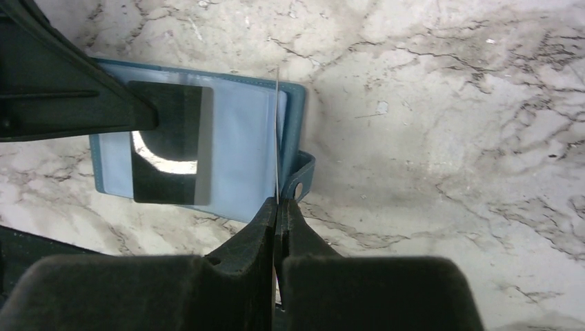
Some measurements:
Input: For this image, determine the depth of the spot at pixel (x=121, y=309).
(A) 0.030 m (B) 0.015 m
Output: (A) 0.030 m
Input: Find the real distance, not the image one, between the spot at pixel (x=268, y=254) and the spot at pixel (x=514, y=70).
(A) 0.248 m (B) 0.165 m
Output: (B) 0.165 m
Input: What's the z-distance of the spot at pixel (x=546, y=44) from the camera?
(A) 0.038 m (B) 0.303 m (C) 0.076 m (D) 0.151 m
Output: (D) 0.151 m
